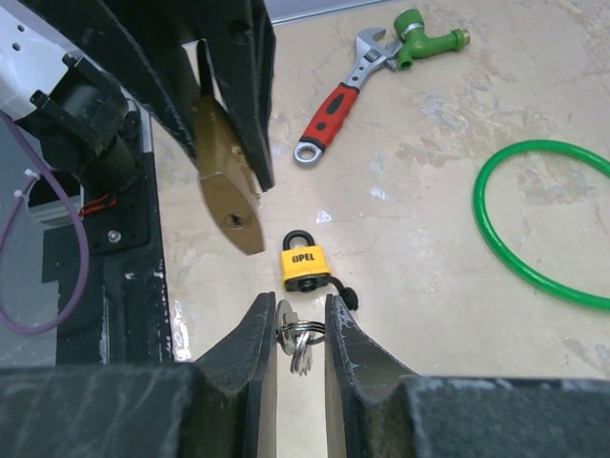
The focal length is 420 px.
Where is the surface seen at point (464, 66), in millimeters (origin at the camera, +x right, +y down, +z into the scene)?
(216, -220, 559)

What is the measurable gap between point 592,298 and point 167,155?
490 millimetres

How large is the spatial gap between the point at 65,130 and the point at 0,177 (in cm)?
20.6

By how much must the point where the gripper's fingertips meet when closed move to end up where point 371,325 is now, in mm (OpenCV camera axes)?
(65, 66, 253)

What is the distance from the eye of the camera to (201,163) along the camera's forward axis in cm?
15.0

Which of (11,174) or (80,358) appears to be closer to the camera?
(80,358)

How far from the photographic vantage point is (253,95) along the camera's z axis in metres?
0.17

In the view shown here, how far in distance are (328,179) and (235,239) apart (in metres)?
0.33

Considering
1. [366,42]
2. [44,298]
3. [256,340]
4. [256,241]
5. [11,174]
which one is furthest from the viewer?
[366,42]

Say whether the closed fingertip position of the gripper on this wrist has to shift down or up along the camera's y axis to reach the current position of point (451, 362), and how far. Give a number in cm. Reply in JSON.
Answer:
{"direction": "down", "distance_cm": 9.6}

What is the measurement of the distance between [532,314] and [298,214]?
0.26 metres

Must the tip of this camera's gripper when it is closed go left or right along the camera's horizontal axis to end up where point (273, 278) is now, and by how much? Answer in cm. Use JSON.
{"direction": "left", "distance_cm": 3.3}

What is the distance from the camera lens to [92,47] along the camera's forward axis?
141 millimetres

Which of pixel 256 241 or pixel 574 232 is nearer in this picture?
pixel 256 241

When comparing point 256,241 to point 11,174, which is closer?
point 256,241

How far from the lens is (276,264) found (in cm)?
43.8

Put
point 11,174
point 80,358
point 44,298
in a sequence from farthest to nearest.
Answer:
1. point 11,174
2. point 44,298
3. point 80,358

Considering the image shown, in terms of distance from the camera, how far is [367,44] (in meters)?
0.57

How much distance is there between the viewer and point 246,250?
0.18 metres

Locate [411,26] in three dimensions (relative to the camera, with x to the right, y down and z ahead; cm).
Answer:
(14.3, -27.3, 55.8)

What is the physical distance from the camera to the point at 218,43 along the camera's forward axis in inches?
5.86

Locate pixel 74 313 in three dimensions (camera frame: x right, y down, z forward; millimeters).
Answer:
(-233, 85, 416)

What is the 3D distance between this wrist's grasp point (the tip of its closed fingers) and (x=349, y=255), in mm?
294

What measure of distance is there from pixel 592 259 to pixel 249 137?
1.333 feet

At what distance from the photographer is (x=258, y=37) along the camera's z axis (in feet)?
0.61

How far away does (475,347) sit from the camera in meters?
0.39

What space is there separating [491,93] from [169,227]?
0.44 m
